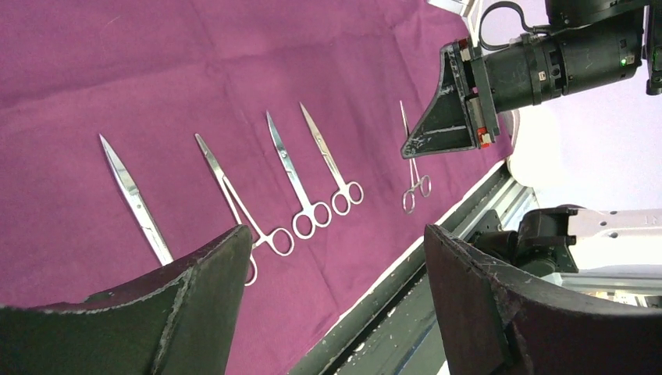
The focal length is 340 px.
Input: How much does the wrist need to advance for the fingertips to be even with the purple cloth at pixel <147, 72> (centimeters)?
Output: 17.0 centimeters
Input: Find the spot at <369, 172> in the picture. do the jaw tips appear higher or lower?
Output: lower
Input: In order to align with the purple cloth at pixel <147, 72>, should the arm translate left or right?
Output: left
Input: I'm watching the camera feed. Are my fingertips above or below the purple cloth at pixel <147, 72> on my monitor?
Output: below
